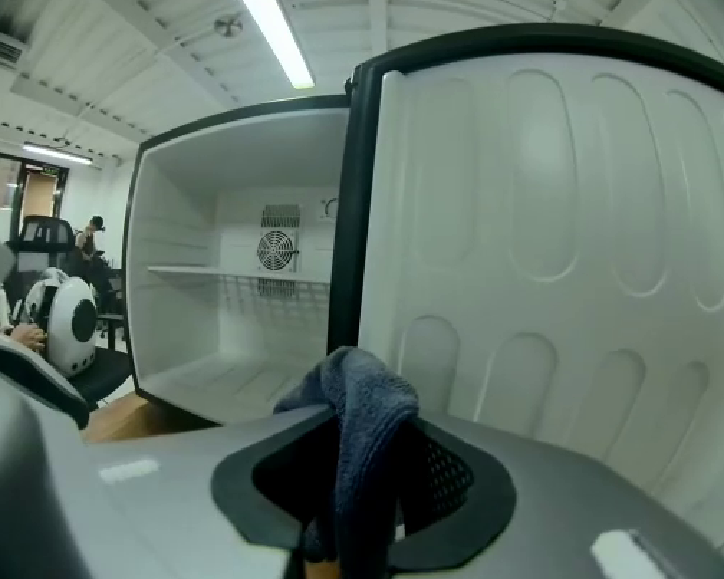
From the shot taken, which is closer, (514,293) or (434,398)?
(514,293)

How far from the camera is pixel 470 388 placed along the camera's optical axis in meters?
0.123

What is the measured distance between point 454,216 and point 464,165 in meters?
0.035

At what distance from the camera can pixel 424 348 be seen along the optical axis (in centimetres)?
14.1

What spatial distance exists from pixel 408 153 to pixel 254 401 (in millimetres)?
392

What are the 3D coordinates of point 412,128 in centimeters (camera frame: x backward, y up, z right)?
(-13.5, 11.7, 3.6)

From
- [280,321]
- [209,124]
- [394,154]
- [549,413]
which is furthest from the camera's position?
[280,321]

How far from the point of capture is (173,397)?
0.280 metres

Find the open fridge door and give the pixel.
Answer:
(581, 269)

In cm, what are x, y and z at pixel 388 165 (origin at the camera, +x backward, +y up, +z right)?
(-14.0, 8.6, 1.8)

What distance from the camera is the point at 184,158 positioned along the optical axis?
283mm

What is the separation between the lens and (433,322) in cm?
13.8

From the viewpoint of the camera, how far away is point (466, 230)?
0.125m

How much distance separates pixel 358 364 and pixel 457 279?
80 millimetres

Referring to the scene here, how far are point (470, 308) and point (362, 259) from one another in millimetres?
82

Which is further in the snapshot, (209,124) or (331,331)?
(209,124)

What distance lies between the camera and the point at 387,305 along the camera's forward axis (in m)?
0.148

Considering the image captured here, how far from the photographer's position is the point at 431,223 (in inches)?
5.39
